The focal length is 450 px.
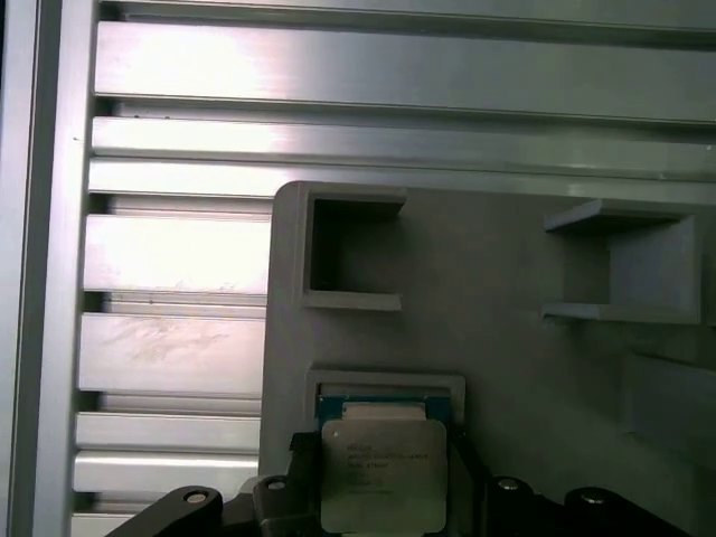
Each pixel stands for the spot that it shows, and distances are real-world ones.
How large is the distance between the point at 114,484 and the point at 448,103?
0.674 ft

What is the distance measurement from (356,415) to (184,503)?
6.2 cm

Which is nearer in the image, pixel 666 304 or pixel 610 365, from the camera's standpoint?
pixel 666 304

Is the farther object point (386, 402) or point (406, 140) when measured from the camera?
point (406, 140)

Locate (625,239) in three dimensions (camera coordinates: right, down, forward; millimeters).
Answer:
(101, -12, 165)

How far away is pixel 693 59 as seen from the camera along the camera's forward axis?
0.186 m

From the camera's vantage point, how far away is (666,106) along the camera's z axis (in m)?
0.185

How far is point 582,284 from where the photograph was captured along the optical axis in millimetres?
175

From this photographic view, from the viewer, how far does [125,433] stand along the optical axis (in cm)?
17.7

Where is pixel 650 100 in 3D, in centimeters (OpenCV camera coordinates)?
(12.5, -7.3, 18.5)

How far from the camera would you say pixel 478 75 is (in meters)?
0.184

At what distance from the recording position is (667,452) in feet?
0.573

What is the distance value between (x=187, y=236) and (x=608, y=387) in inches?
7.03

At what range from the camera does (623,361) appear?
17.5 centimetres

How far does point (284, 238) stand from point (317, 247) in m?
0.030

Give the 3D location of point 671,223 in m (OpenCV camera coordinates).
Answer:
(0.103, -0.016, 0.143)

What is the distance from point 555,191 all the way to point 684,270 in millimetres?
60

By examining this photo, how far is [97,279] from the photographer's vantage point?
0.178 metres

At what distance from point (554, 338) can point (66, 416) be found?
7.73 inches

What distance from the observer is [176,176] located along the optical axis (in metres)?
0.181
